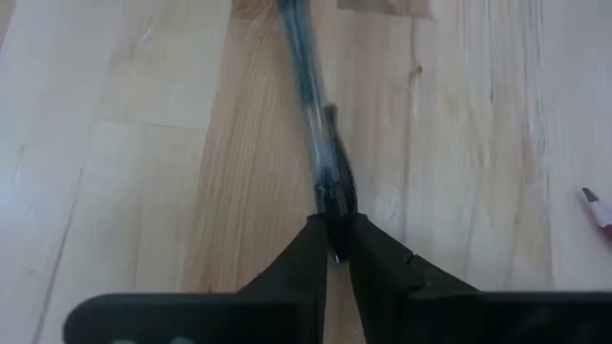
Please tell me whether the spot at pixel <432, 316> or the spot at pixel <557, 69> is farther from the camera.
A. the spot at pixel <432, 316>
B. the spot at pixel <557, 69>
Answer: B
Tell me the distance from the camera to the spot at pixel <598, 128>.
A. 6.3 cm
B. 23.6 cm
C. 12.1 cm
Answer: C
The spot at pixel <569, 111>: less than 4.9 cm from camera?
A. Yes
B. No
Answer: B
